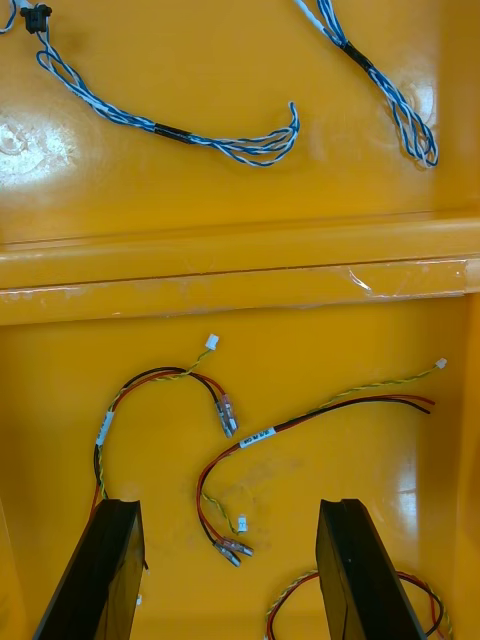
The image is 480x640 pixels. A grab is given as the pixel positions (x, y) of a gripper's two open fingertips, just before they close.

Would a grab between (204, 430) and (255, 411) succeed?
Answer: Yes

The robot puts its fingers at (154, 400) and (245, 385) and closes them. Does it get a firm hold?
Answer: No

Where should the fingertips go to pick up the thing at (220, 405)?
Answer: [[185, 430], [272, 405]]

